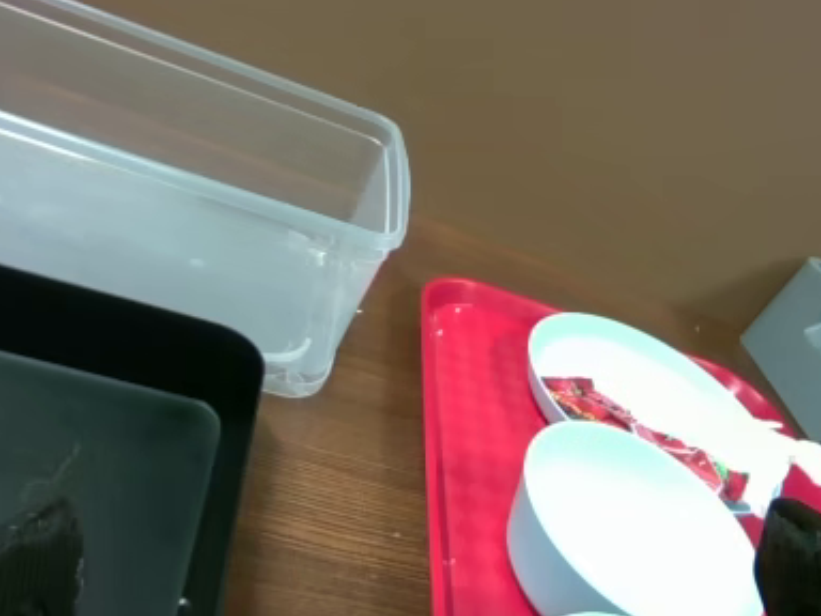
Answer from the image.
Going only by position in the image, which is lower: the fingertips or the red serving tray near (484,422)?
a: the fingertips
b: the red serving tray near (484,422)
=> a
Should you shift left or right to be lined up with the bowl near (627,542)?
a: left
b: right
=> b
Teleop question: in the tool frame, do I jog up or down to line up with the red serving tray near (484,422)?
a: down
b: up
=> a
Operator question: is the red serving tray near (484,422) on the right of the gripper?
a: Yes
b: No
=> a
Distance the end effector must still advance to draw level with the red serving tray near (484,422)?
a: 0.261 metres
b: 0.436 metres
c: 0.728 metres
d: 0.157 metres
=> a
